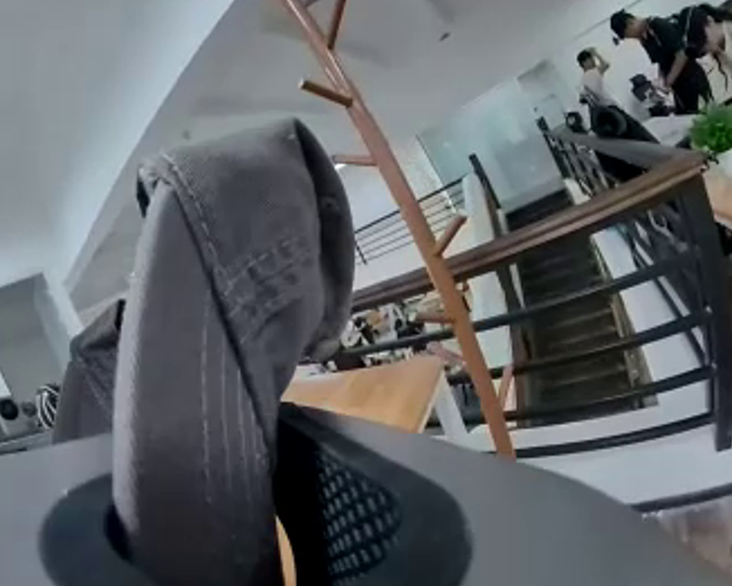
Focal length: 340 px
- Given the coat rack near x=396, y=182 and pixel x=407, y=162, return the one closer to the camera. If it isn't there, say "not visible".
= coat rack near x=396, y=182
